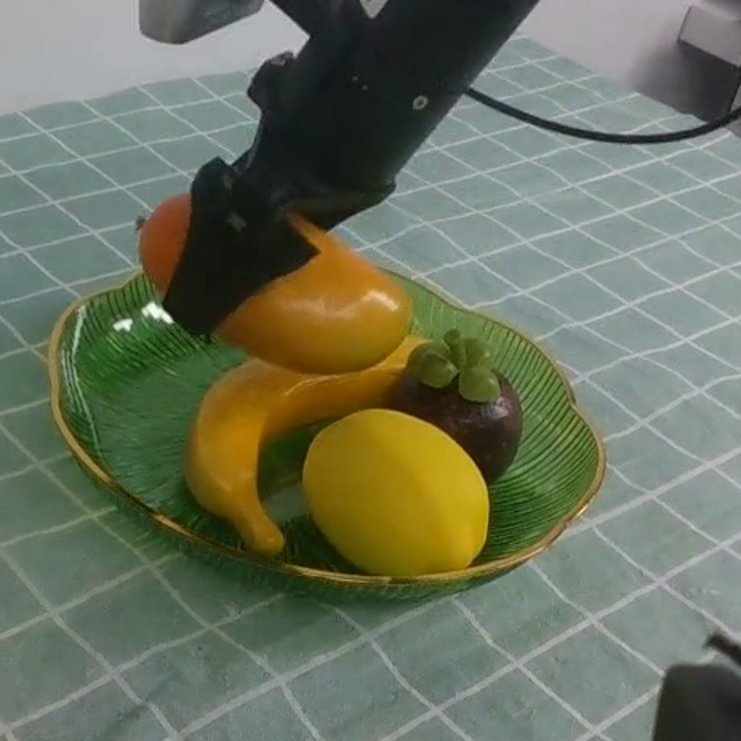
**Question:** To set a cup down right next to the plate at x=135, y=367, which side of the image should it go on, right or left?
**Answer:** left

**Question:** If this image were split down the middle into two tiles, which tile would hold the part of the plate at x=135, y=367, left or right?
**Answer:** left

